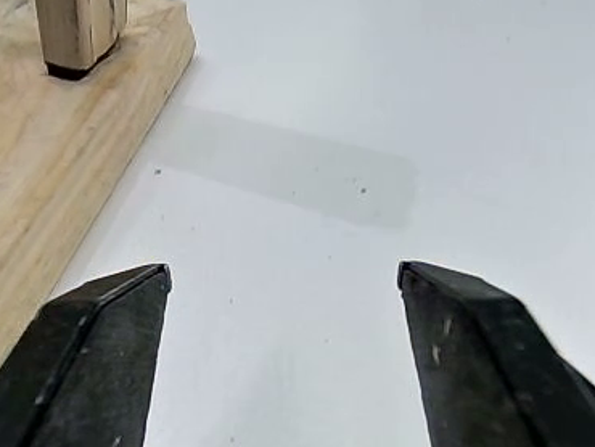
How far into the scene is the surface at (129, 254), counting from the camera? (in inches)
Roughly 6.7in.
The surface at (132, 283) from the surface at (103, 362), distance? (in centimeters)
I get 1.5cm.
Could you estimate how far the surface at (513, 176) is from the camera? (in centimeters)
Depth: 20.9cm.
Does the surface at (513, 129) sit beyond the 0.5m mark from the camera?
no
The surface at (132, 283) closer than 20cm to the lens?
yes
